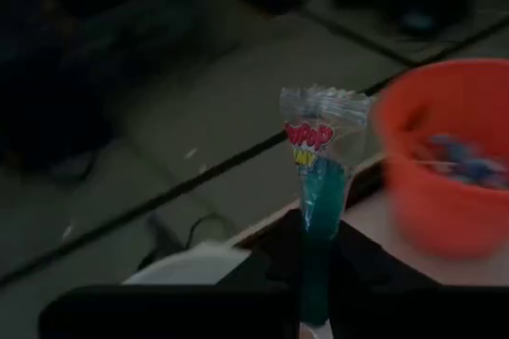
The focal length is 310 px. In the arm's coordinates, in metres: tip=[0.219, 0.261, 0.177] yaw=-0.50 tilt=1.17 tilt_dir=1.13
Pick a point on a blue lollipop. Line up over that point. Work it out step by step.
Blue lollipop: at (319, 155)
Spot straight below the gripper: (312, 225)
Gap right in the image ≈ 0.005 m
Gap up in the image ≈ -0.001 m
Image right, in the arm's axes = (cos(yaw), sin(yaw)) = (cos(-0.50), sin(-0.50)) = (0.878, -0.479)
Image up, in the arm's axes = (-sin(yaw), cos(yaw)) = (0.479, 0.878)
Move = gap right * image right + gap up * image up = 0.005 * (0.878, -0.479) + (-0.001) * (0.479, 0.878) = (0.004, -0.003) m
Target = tip + move = (0.219, 0.261) + (0.004, -0.003) = (0.223, 0.258) m
Distance to move = sqrt(0.004^2 + (-0.003)^2) = 0.005 m
Lined up to begin with (within 0.02 m)? 0.005 < 0.02, so yes
